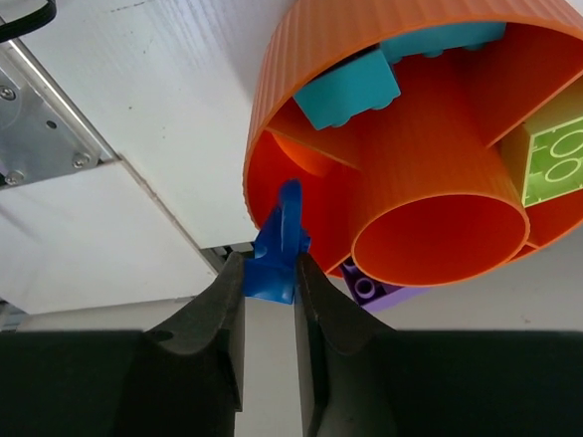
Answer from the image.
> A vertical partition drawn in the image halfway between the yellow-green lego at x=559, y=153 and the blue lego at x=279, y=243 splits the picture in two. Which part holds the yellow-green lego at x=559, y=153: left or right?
right
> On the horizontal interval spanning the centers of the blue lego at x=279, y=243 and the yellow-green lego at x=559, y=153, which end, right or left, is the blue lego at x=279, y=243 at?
left
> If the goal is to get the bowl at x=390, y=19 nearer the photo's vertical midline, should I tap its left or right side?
right
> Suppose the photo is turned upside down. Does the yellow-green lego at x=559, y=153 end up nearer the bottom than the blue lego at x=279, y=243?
yes
